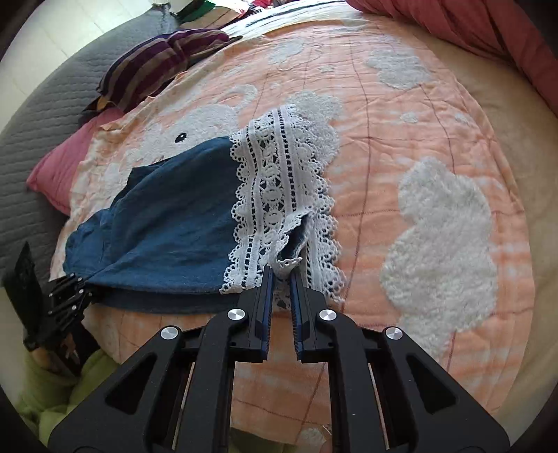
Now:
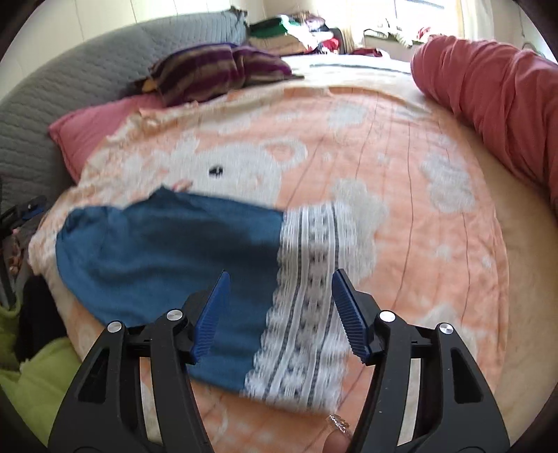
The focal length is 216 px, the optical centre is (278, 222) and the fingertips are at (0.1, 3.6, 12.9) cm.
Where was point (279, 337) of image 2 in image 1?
[248, 226]
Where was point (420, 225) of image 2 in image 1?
[376, 103]
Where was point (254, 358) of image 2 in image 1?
[229, 253]
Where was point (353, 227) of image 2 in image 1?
[297, 111]
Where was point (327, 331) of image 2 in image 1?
[296, 207]
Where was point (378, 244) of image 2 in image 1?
[337, 128]
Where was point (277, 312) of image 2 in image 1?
[241, 204]
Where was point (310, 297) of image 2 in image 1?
[266, 177]
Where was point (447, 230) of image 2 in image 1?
[406, 100]
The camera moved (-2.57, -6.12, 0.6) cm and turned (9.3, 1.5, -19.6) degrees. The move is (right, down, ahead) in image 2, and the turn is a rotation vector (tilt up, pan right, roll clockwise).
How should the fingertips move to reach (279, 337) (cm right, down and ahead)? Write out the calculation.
Same point in image 1: (248, 226)
Lens distortion: too large to triangulate
Depth by eye ≈ 15.0 cm
Right of the camera ≈ 0.1 cm
Down from the camera ≈ 8.9 cm
Offset = (right, down, depth) - fingertips = (0.1, 8.9, 15.0) - (0.1, 3.6, 12.9) = (0.0, 5.3, 2.1) cm
Between the fingers? no
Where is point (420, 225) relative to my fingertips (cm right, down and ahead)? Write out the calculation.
Same point in image 1: (376, 103)
Lens distortion: too large to triangulate
Depth by eye ≈ 20.9 cm
Right of the camera ≈ 16.4 cm
Down from the camera ≈ 0.3 cm
Offset = (right, down, depth) - fingertips = (16.4, 0.3, 20.9) - (0.1, 3.6, 12.9) = (16.3, -3.3, 8.0) cm
Between the fingers? no
